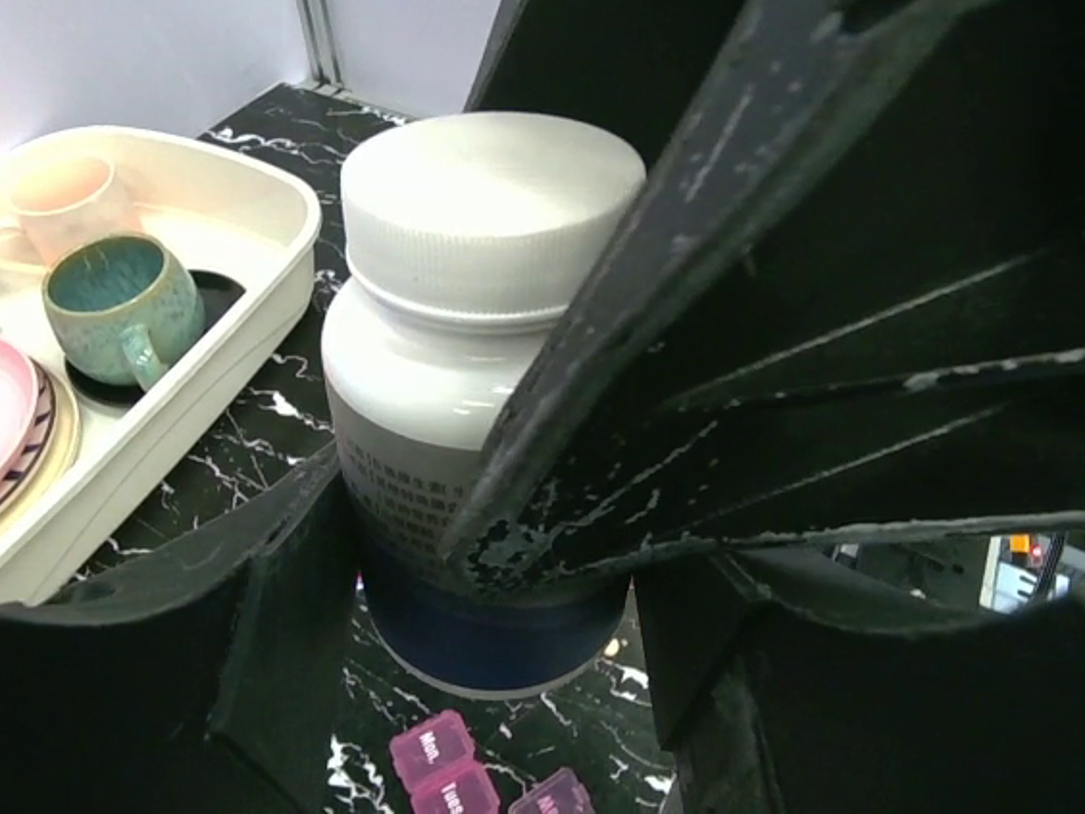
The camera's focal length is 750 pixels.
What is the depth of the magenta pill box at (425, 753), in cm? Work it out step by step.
Actual size ≈ 4.1 cm
Endpoints: (397, 768), (468, 731)
Size in pixels = √((468 - 397)² + (768 - 731)²) = 80 px
Depth = focal length · actual size / size in pixels = 750 · 4.1 / 80 = 38.4 cm
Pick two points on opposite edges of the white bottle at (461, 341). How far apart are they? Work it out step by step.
Actual size ≈ 8.9 cm
Endpoints: (401, 659), (504, 114)
Size in pixels = √((504 - 401)² + (659 - 114)²) = 555 px
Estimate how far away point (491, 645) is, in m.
0.115
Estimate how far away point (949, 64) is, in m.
0.052
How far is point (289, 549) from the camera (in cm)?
9.2
